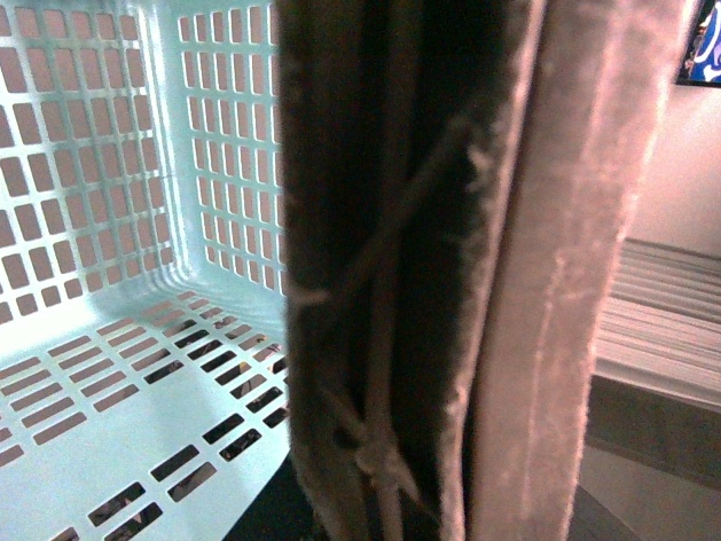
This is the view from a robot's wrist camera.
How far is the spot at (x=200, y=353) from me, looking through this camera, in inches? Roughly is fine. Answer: 12
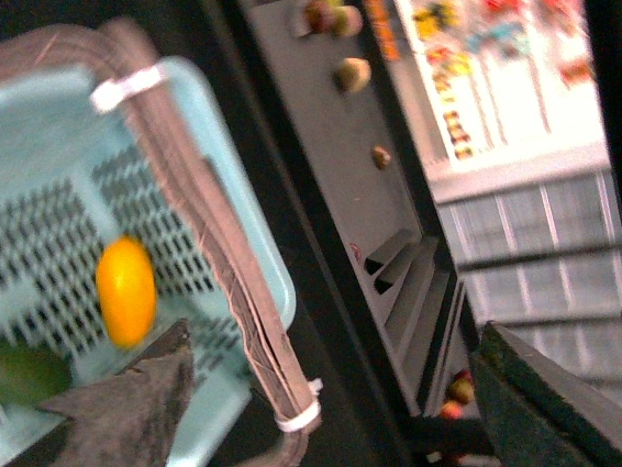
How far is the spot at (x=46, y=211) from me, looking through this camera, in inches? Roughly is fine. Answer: 17
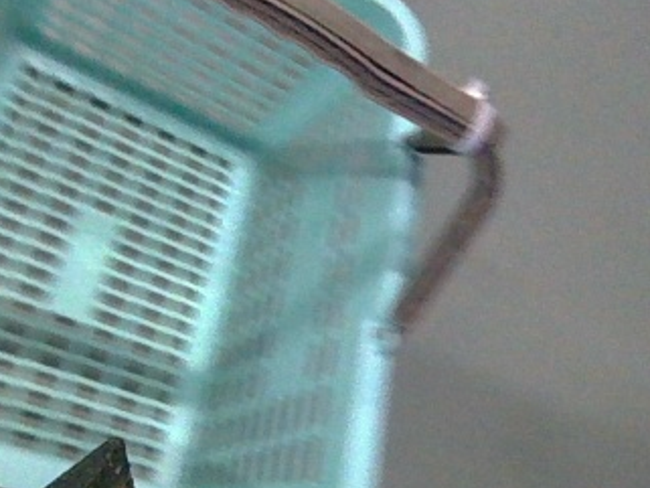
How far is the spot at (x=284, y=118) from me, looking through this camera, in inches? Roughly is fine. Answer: 24
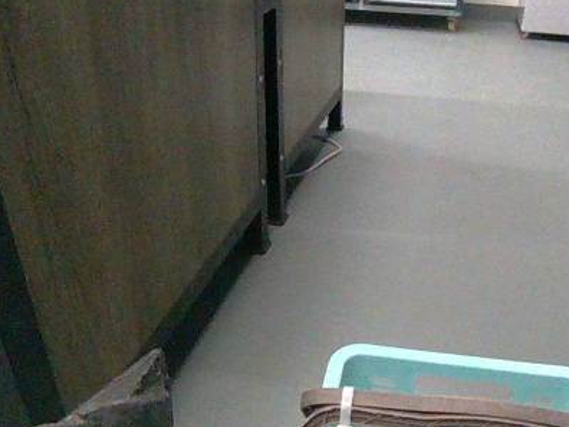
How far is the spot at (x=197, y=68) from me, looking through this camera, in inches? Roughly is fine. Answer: 32
